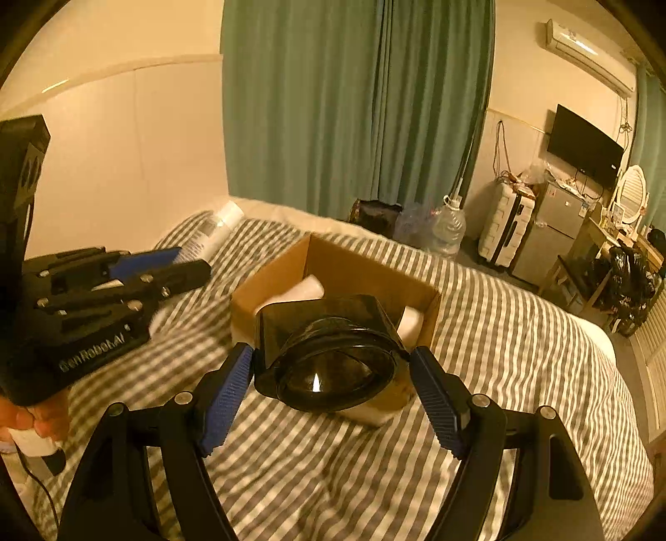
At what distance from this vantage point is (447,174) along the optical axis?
1.869 metres

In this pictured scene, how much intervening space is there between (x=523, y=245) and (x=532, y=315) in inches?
60.15

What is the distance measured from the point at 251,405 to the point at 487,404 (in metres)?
0.262

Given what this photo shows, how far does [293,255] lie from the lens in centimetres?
32.3

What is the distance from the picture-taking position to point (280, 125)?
1.002 m

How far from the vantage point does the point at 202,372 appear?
0.247 meters

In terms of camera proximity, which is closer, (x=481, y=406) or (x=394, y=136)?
(x=481, y=406)

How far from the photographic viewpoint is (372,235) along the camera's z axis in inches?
29.10

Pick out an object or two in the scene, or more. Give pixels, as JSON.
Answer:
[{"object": "dark case", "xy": [333, 354]}]

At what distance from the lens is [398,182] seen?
6.949 feet

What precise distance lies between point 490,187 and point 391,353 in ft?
7.034

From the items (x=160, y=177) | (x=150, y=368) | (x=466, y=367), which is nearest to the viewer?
(x=150, y=368)

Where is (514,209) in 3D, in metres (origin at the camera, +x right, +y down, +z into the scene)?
(1.194, -0.451, 1.327)

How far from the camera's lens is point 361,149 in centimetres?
193.9

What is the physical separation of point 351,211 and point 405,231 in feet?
1.497

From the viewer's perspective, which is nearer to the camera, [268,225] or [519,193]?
[268,225]

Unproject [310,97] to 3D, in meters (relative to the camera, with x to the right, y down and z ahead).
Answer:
(-0.113, -0.945, 1.093)

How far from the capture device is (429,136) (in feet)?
5.763
